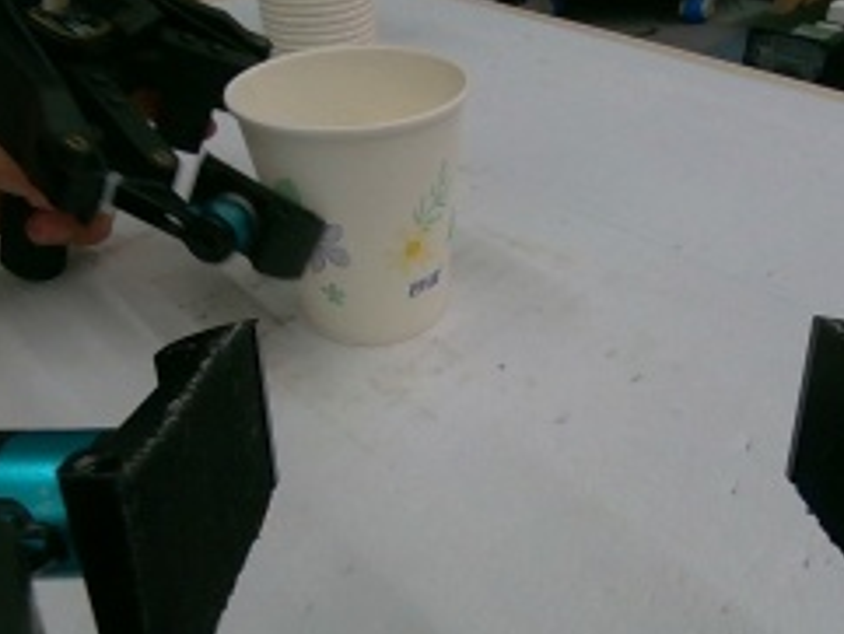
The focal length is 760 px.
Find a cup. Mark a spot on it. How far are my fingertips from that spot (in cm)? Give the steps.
Where the fingertips would meet: pixel (532, 453), depth: about 11.2 cm
Cup: pixel (344, 110), depth: about 26.5 cm
Forward = object depth - fingertip depth = 26.5 - 11.2 = 15.3 cm
Right of the fingertips: about -5.3 cm
Down from the fingertips: about -11.1 cm
Distance = sqrt(forward^2 + right^2 + down^2) = sqrt(15.3^2 + (-5.3)^2 + (-11.1)^2) = 19.6 cm
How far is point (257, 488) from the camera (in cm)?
10.9
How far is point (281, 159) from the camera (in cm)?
22.1
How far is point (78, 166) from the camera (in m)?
0.202
